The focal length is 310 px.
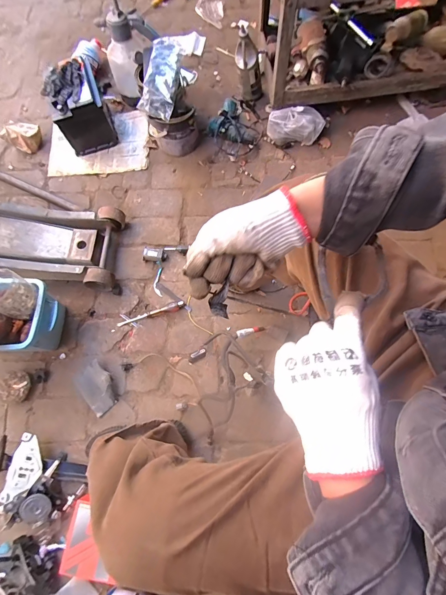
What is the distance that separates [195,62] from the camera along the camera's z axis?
118.9cm

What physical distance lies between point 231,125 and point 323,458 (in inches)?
42.88

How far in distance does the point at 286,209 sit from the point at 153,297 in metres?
0.741

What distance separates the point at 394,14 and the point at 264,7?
18.14 inches

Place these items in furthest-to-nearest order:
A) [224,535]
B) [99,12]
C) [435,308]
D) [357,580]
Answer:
1. [99,12]
2. [435,308]
3. [224,535]
4. [357,580]

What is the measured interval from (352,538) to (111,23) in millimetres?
1316

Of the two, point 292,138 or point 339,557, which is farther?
point 292,138

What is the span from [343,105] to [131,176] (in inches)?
30.35

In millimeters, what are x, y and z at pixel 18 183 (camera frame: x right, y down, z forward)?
(-701, -391, 1069)

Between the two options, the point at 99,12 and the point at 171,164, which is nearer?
the point at 171,164

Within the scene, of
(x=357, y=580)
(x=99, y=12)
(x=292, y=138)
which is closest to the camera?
(x=357, y=580)

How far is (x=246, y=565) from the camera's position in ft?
1.210

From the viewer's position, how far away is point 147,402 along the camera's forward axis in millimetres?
892

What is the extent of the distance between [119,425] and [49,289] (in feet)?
1.583

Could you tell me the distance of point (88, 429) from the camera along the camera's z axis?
34.37 inches

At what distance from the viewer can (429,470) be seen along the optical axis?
0.184 m

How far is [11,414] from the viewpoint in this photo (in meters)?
0.863

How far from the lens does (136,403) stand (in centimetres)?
89.2

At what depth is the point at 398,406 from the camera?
382 mm

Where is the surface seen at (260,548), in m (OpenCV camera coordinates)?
(0.044, 0.298, 0.372)

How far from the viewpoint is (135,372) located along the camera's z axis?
0.910 m

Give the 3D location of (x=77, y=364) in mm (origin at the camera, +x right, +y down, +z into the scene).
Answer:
(-434, 200, 933)

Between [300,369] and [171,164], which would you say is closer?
[300,369]
